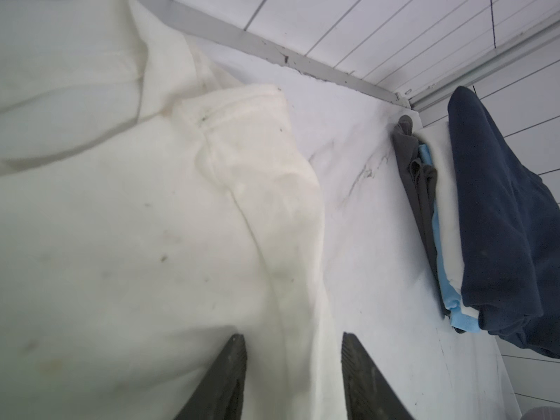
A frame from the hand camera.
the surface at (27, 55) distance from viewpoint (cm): 8
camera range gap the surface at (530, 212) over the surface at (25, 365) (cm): 21
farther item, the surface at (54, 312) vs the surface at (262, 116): surface at (262, 116)
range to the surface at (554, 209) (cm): 30
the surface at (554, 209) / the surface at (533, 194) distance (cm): 4
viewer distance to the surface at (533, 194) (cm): 29
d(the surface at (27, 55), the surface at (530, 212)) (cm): 44
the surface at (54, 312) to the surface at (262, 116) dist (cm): 11
